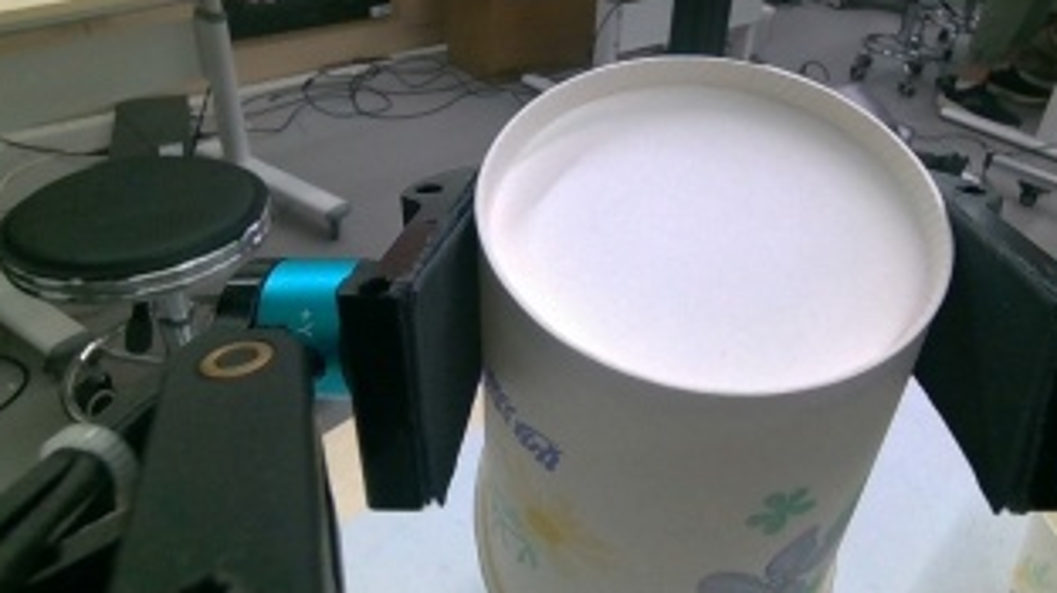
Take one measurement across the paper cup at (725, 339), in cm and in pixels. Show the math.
Physical span ≈ 4.9 cm
Edge pixels: (484, 337), (914, 341)
Apparent span = √((914 − 484)² + (341 − 337)²) = 430 px
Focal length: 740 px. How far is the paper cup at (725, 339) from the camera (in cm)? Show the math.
Depth = focal length × physical span ÷ apparent span = 740 × 4.9 ÷ 430 = 8.4 cm
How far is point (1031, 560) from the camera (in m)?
0.333
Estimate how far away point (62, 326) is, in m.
1.263
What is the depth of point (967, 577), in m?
0.383
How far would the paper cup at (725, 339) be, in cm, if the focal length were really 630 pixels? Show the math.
Depth = focal length × physical span ÷ apparent span = 630 × 4.9 ÷ 430 = 7.2 cm
